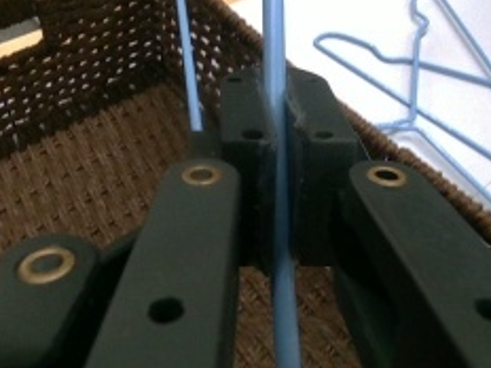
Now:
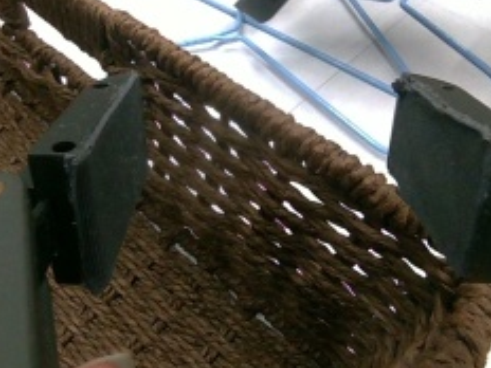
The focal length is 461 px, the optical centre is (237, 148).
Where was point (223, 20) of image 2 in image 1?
[398, 108]
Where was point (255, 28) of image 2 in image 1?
[426, 120]
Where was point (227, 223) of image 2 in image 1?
hidden
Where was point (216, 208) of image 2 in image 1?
hidden
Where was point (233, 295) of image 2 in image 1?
out of view
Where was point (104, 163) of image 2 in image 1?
on the gripper
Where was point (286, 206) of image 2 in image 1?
out of view
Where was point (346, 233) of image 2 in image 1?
out of view
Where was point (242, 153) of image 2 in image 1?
out of view
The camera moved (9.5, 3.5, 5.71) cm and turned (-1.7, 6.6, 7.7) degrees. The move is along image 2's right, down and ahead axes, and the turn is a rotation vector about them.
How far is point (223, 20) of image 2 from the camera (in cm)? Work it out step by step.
Match in image 1: (398, 108)
Lens distortion: small
With the camera's turn undone = (398, 108) rotated by (1.7, -6.6, -7.7) degrees = (334, 79)
Disparity in x = 334 - 223 = 111 px
Pixels from centre = 334 - 237 = 97 px
Depth = (focal length * move right - pixels from centre * move ahead) / disparity = (461 * 9.5 - 97 * 5.71) / 111 = (4379.5 - 553.87) / 111 = 3825.63 / 111 = 34.5 cm
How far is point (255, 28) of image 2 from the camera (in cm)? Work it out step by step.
Match in image 1: (426, 120)
Lens distortion: small
With the camera's turn undone = (426, 120) rotated by (1.7, -6.6, -7.7) degrees = (361, 87)
Disparity in x = 361 - 255 = 106 px
Pixels from centre = 361 - 237 = 124 px
Depth = (focal length * move right - pixels from centre * move ahead) / disparity = (461 * 9.5 - 124 * 5.71) / 106 = (4379.5 - 708.04) / 106 = 3671.46 / 106 = 34.6 cm
